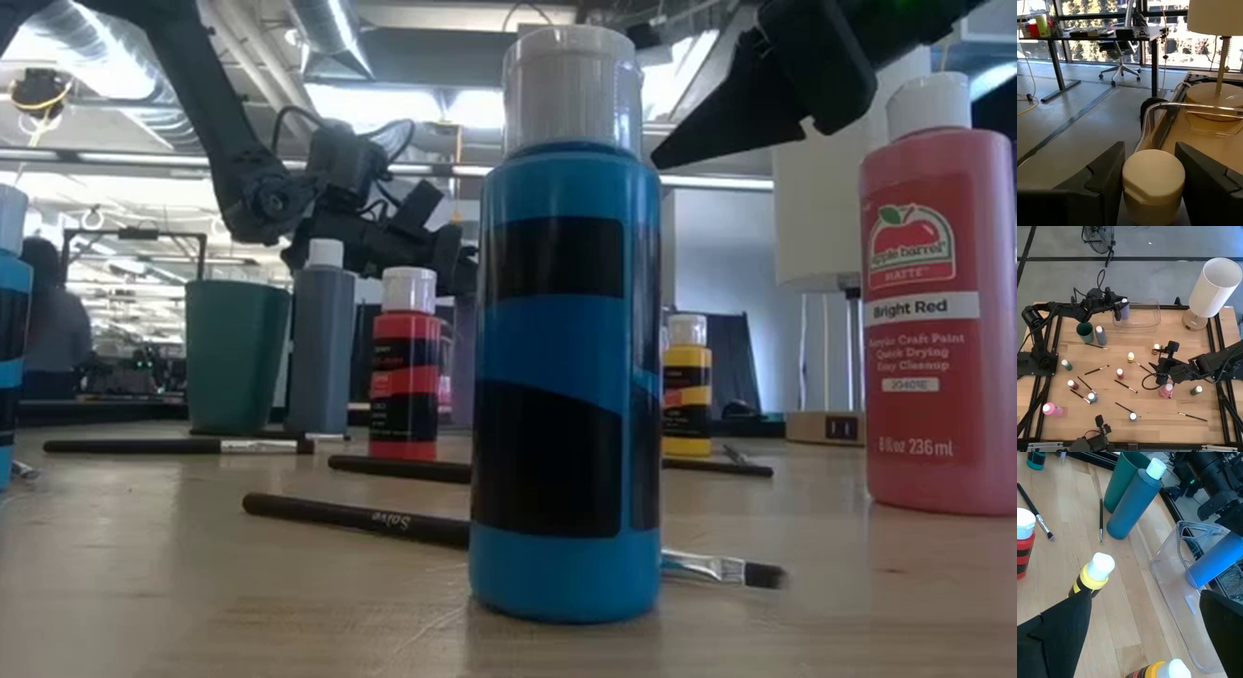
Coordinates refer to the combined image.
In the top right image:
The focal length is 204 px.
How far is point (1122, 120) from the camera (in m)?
2.035
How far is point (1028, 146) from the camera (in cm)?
176.4
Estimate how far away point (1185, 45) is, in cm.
312.5
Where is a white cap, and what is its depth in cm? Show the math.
Location: (1153, 179)
Edges: (1123, 187), (1183, 187)
Size in the image = 1183 − 1123 = 60 px
Real size ≈ 2.4 cm
Depth = focal length × real size / size in the image = 204 × 2.4 / 60 = 8.2 cm
